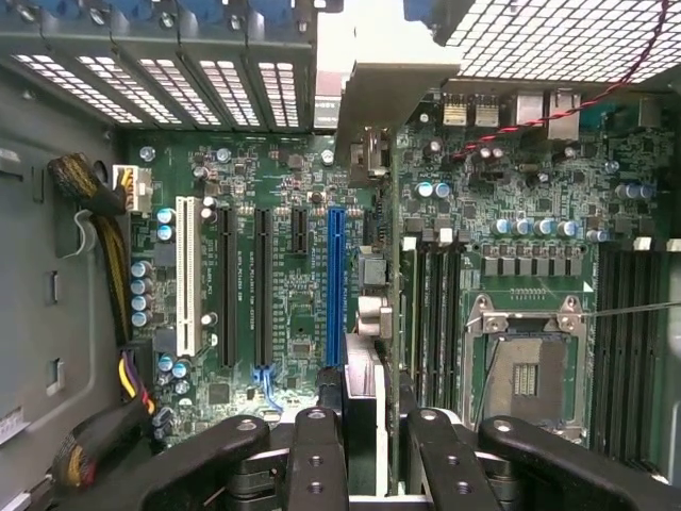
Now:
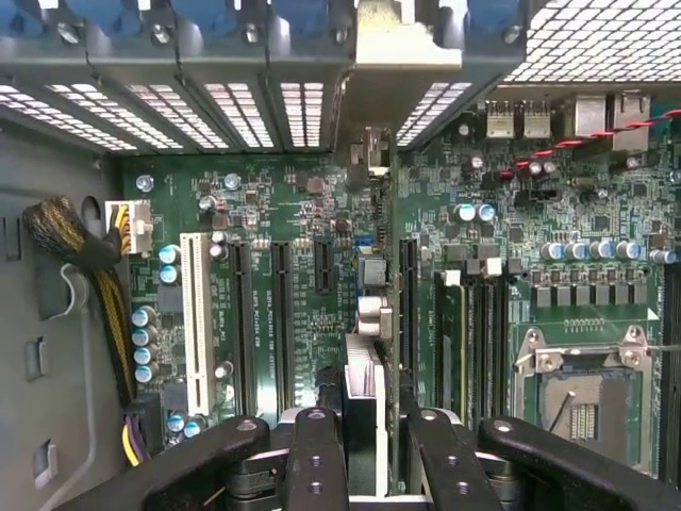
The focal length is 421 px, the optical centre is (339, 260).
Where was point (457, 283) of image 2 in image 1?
[412, 248]
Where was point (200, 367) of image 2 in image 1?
[188, 314]
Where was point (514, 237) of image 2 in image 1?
[468, 214]
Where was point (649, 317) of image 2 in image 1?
[585, 289]
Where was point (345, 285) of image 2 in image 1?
[318, 250]
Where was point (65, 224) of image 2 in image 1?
[82, 173]
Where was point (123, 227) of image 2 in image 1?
[128, 187]
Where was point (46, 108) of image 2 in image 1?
[72, 77]
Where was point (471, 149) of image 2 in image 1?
[433, 136]
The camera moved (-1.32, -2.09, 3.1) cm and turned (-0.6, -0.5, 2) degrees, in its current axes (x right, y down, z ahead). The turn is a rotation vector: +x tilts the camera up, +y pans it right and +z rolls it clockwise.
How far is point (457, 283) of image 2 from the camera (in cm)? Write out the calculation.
Same point in image 1: (412, 248)
Lens distortion: small
With the camera's turn undone = (412, 248) rotated by (0.6, 0.5, -2) degrees = (415, 241)
Disparity in x = 415 - 457 = -42 px
Pixels from centre = 415 - 339 = 76 px
Depth = (focal length * move right - pixels from centre * move ahead) / disparity = (421 * (-1.32) - 76 * 3.1) / (-42) = (-555.72 - 235.6) / (-42) = -791.32 / (-42) = 18.8 cm
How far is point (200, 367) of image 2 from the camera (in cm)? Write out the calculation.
Same point in image 1: (188, 314)
Lens distortion: small
With the camera's turn undone = (188, 314) rotated by (0.6, 0.5, -2) degrees = (194, 315)
Disparity in y = 315 - 367 = -52 px
Pixels from centre = 315 - 260 = 55 px
Depth = (focal length * move down - pixels from centre * move ahead) / disparity = (421 * (-2.09) - 55 * 3.1) / (-52) = (-879.89 - 170.5) / (-52) = -1050.39 / (-52) = 20.2 cm
